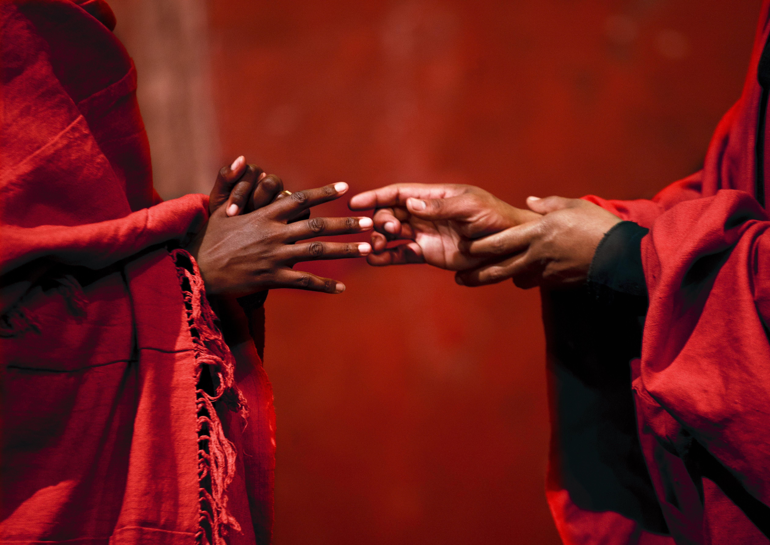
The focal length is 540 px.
Depth estimate for the black sleeve cuff @ 620,269, please. Measure in centimetres.
About 53.1 centimetres.

